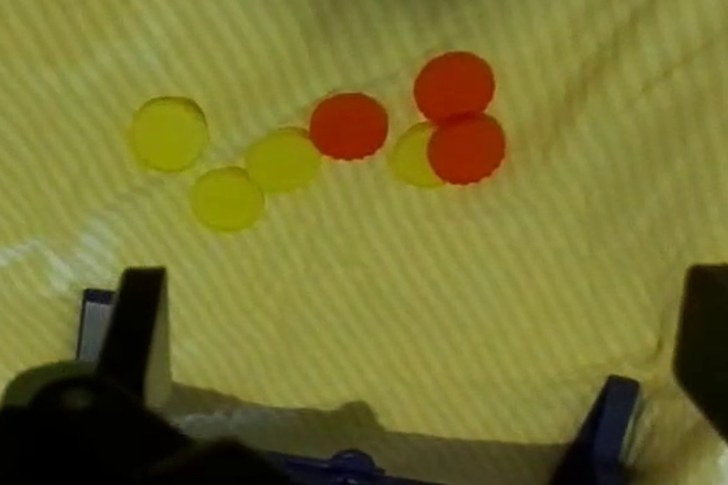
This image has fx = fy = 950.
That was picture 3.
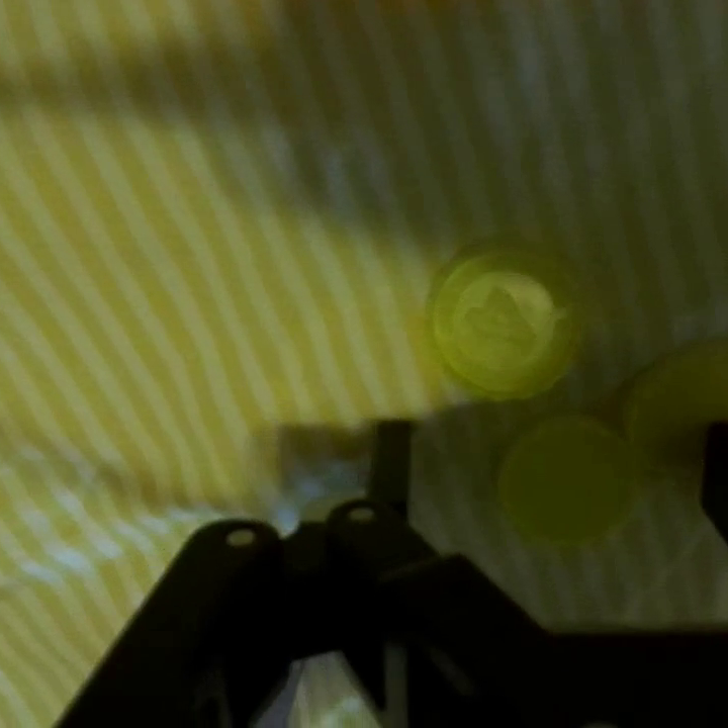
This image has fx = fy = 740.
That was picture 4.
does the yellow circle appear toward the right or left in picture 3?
left
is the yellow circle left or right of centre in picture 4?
right
